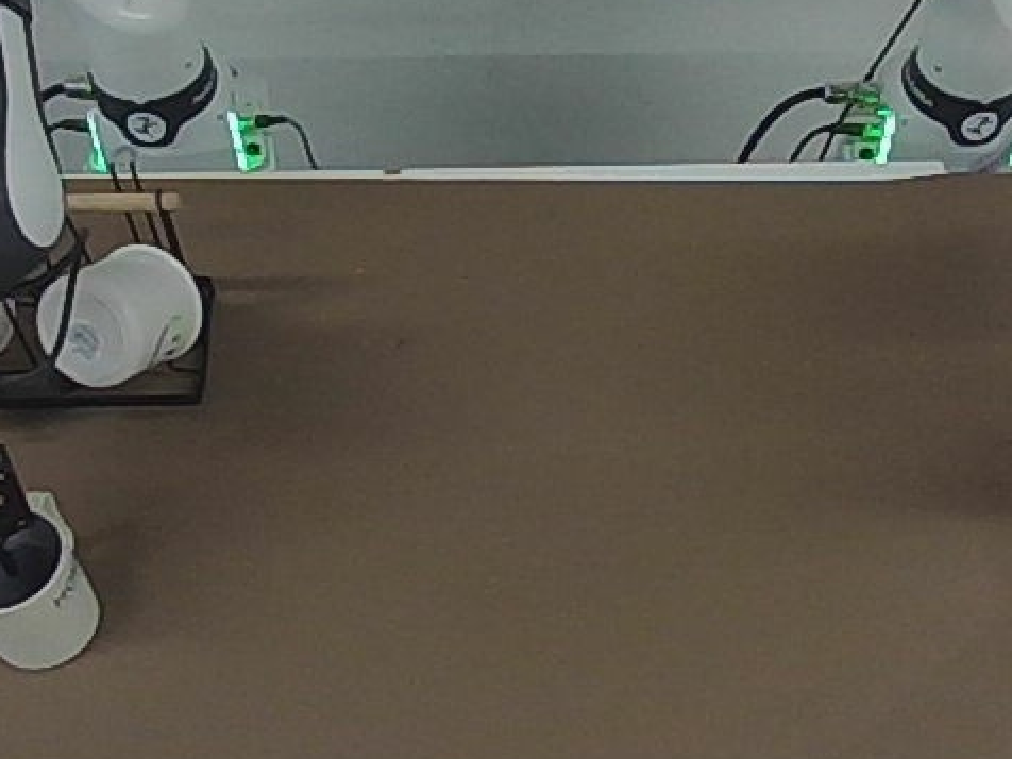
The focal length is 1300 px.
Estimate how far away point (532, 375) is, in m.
1.110
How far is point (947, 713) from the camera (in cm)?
93.8
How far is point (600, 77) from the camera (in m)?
1.936
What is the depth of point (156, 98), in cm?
125.5
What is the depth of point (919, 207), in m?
1.235
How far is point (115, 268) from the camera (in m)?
0.963
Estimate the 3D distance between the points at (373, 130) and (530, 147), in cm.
24.4
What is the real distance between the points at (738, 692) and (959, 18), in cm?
68.6
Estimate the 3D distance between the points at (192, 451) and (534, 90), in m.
1.066
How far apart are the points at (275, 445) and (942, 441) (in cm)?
55.0
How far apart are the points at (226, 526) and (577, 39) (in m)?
1.101
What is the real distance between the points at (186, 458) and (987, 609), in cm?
64.0
